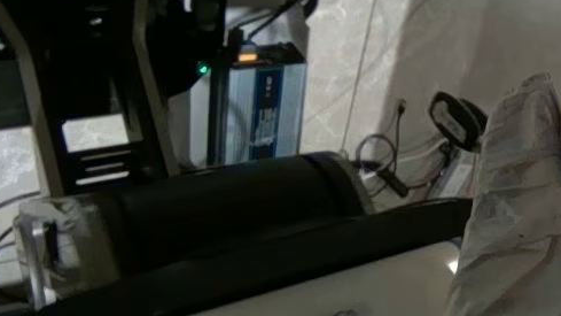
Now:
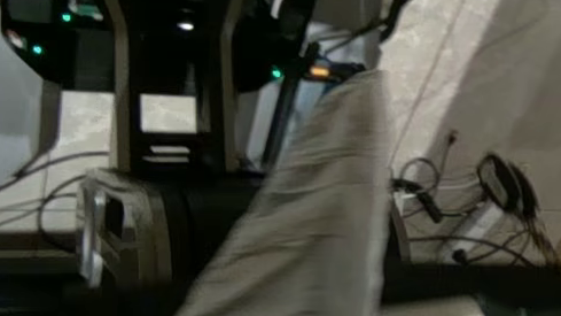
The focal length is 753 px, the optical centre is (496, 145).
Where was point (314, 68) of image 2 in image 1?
[241, 55]
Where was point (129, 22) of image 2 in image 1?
[28, 39]
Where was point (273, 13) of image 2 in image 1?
[186, 7]
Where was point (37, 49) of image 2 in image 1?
out of view
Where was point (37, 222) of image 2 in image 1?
out of view
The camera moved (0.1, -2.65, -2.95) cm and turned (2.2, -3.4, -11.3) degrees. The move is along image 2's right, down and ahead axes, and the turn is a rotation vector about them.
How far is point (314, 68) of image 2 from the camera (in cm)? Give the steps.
In image 1: (241, 55)
Lens distortion: small
Without the rotation = (241, 55) rotated by (-2.2, 3.4, 11.3) degrees = (310, 43)
Shift in y = 43 - 68 = -25 px
Pixels from centre = 43 - 145 = -102 px
Depth = (focal length * move down - pixels from centre * move ahead) / shift = (753 * (-2.65) - (-102) * (-2.95)) / (-25) = (-1995.45 - 300.9) / (-25) = -2296.35 / (-25) = 91.9 cm
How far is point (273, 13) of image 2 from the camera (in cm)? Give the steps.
In image 1: (186, 7)
Lens distortion: small
Without the rotation = (186, 7) rotated by (-2.2, 3.4, 11.3) degrees = (268, -13)
Shift in y = -13 - 13 = -26 px
Pixels from centre = -13 - 145 = -158 px
Depth = (focal length * move down - pixels from centre * move ahead) / shift = (753 * (-2.65) - (-158) * (-2.95)) / (-26) = (-1995.45 - 466.1) / (-26) = -2461.55 / (-26) = 94.7 cm
